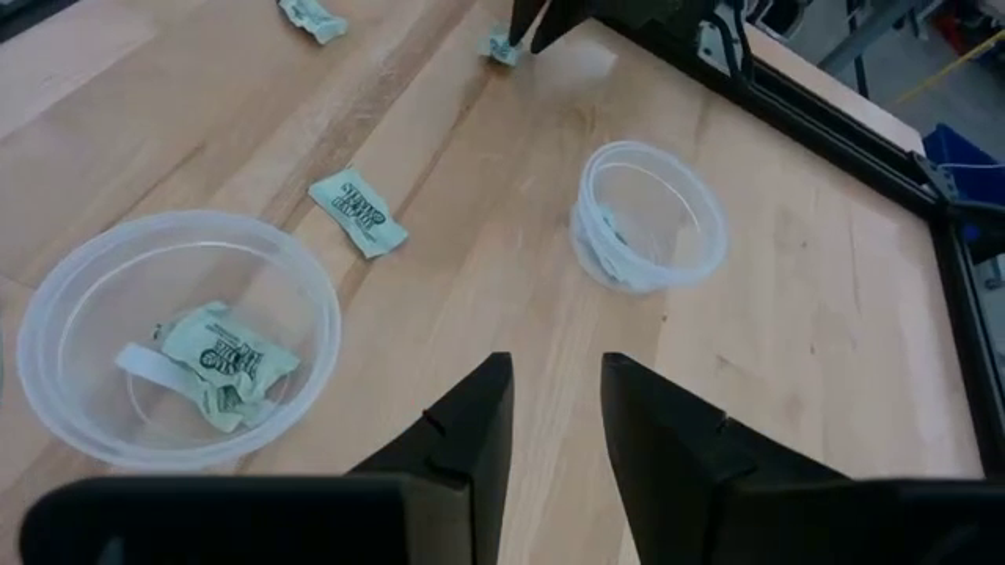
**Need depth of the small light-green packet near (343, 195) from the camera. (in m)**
0.302 meters

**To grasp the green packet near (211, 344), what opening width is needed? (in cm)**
3.0 centimeters

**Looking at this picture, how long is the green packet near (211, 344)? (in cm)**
5.0 centimeters

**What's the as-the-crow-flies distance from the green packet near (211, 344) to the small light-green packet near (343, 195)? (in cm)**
11.4 centimeters

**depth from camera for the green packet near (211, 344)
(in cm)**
23.1 centimeters

